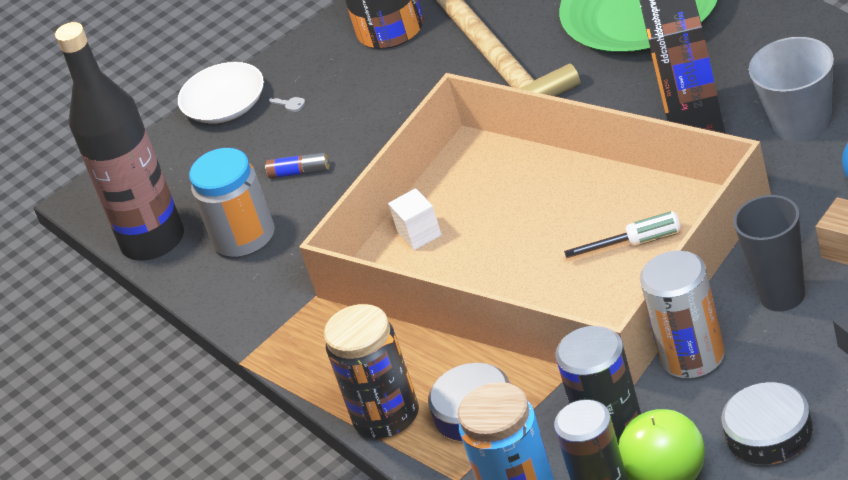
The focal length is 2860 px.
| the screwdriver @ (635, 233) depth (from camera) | 3.02 m |
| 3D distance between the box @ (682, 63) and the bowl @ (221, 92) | 0.63 m |
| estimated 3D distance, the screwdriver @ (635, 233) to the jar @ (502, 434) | 0.41 m |
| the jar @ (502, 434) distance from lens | 2.68 m |
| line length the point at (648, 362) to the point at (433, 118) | 0.45 m |
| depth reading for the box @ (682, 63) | 3.05 m |
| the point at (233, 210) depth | 3.13 m |
